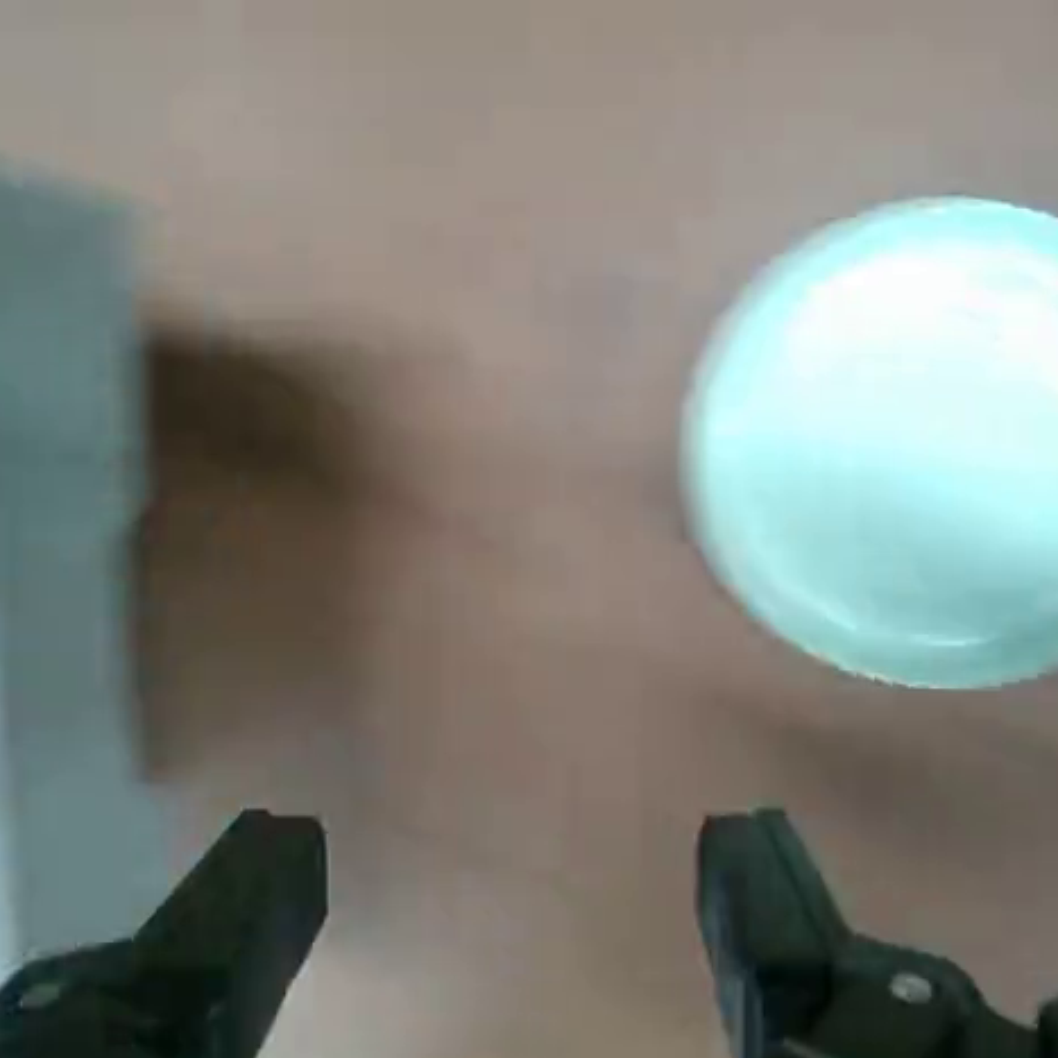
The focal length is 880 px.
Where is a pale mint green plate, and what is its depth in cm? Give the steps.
Location: (957, 420)
Edge pixels: (953, 200), (953, 687)
Size in pixels = 687 - 200 = 487 px
Actual size: about 18.8 cm
Distance = focal length * actual size / size in pixels = 880 * 18.8 / 487 = 34.0 cm
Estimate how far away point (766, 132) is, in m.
0.353
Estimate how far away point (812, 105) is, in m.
0.345
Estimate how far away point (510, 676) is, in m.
0.441
